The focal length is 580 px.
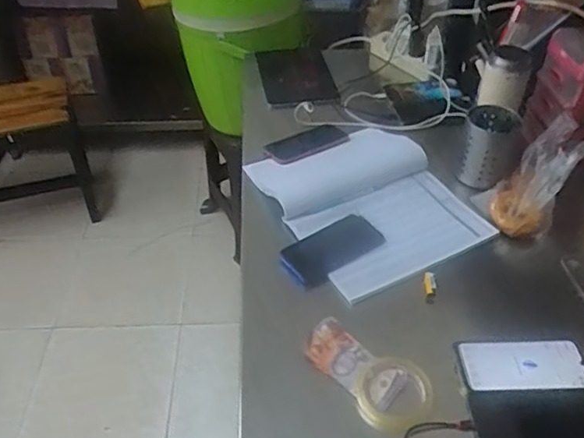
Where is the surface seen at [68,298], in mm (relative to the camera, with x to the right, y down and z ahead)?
(-700, 248, 1796)

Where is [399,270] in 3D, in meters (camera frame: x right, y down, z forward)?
(0.166, 0.080, 0.894)

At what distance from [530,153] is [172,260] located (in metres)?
1.231

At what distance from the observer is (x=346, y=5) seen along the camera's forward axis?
211.7 centimetres

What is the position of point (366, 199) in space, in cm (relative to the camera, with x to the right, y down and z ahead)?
(13.0, -3.3, 100.7)

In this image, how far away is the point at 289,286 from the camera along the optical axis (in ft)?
2.973

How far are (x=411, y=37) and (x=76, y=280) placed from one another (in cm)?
124.0

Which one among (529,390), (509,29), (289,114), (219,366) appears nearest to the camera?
(529,390)

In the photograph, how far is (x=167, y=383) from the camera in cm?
151.1

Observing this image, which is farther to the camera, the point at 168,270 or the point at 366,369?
the point at 168,270

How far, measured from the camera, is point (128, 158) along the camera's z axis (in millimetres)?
1914

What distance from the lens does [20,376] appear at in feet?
5.067

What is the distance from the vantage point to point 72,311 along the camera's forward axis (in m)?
1.783

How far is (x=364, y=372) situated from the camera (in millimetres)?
764

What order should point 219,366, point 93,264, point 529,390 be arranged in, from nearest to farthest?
point 529,390 → point 219,366 → point 93,264

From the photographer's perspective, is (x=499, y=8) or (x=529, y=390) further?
(x=499, y=8)

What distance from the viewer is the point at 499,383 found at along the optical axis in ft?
2.463

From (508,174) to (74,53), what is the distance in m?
1.437

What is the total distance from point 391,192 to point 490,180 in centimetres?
17.8

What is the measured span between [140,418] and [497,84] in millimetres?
1152

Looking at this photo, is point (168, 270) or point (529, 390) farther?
point (168, 270)

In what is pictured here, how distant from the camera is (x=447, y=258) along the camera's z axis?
921mm

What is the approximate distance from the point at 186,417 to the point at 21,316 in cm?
69.2
